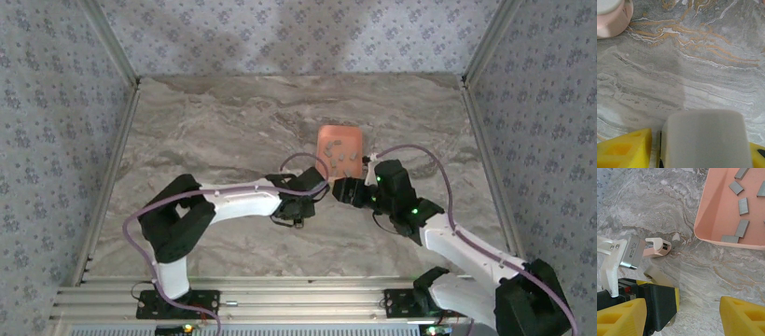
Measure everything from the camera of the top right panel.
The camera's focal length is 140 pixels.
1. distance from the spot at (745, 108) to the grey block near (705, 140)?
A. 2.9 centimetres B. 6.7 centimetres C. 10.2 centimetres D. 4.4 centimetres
B
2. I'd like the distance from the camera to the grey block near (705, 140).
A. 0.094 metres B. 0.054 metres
B
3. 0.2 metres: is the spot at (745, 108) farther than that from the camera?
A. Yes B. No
B
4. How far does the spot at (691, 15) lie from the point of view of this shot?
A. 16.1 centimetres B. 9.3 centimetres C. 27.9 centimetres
B
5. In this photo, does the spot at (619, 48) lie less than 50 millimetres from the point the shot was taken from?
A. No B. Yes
A
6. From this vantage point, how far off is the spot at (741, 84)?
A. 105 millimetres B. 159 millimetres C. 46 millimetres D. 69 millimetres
A
